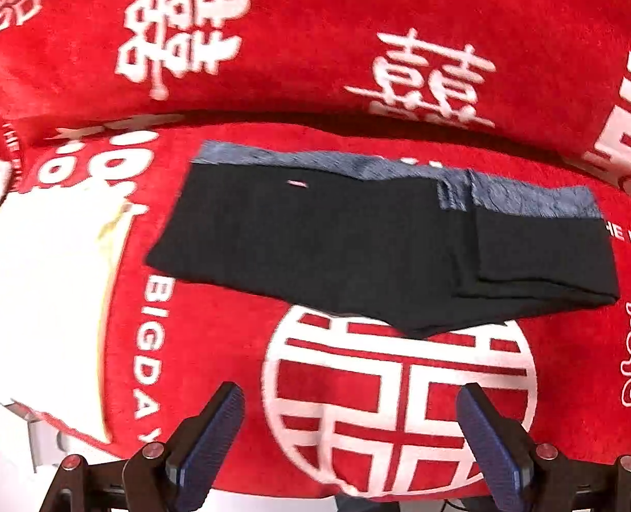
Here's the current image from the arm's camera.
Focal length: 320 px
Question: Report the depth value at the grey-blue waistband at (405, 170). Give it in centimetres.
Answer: 37.4

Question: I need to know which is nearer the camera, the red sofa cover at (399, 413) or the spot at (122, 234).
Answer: red sofa cover at (399, 413)

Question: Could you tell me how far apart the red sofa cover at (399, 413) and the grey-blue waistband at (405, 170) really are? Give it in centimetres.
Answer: 28.6

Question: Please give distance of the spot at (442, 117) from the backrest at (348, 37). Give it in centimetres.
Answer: 16.3

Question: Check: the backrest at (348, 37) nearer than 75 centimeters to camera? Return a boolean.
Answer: true

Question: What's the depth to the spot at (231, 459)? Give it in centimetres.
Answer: 29.7

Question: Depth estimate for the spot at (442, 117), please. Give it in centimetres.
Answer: 37.3

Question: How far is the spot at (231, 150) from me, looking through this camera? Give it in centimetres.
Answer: 38.2

